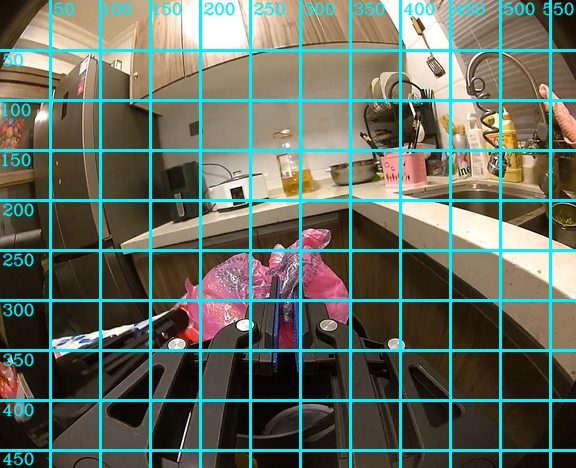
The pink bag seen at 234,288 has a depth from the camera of 5.3 inches.
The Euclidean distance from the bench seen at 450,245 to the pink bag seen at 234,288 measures 9.0 inches.
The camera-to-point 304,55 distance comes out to 33.5 inches.
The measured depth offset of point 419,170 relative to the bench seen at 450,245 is 14.8 inches.
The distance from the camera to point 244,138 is 47.2 inches.
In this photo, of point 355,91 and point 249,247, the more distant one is point 355,91.
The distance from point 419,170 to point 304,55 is 32.2 inches.
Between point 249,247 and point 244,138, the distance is 29.3 inches.
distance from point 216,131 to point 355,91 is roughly 35.1 inches
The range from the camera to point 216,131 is 47.0 inches.
